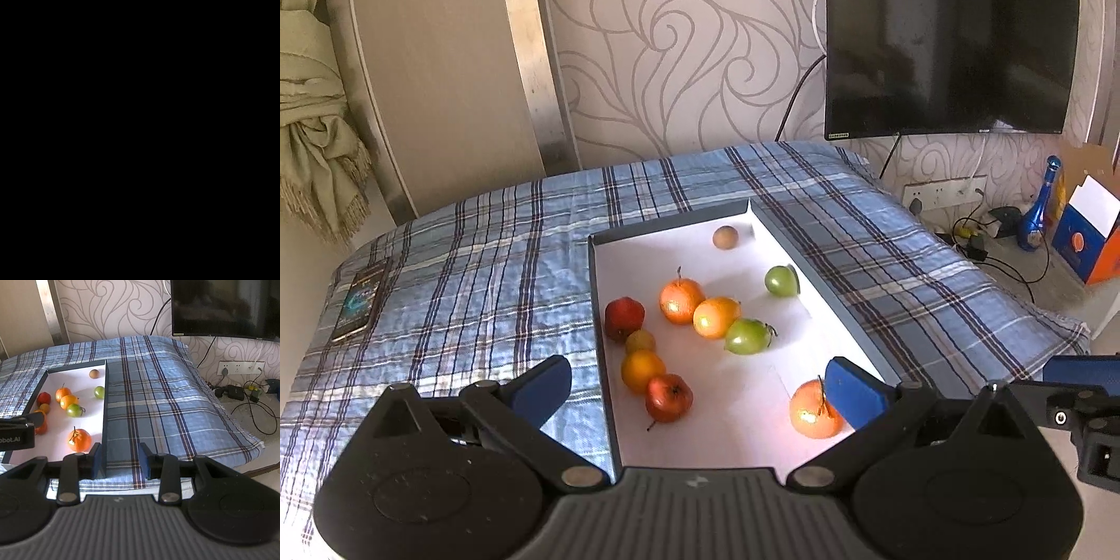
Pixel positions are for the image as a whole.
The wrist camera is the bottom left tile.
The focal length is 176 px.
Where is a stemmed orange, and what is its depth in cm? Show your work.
Location: (79, 440)
Endpoints: (72, 450), (87, 431)
Size in the image = √((87 - 72)² + (450 - 431)²) = 24 px
Physical size ≈ 3.9 cm
Depth = focal length × physical size / size in the image = 176 × 3.9 / 24 = 28.6 cm
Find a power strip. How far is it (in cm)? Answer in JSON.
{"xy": [240, 368], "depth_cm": 80.8}
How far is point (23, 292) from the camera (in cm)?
53.8
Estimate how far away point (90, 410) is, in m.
0.360
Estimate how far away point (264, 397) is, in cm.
79.6
